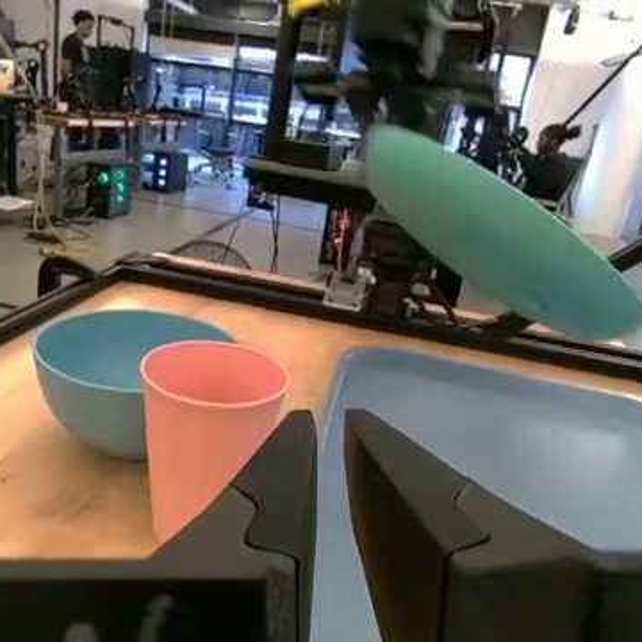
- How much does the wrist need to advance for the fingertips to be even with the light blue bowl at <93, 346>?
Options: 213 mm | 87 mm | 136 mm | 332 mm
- 332 mm
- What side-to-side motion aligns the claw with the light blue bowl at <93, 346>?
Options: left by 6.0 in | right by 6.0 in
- left by 6.0 in
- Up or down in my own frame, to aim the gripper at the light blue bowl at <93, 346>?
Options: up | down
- down
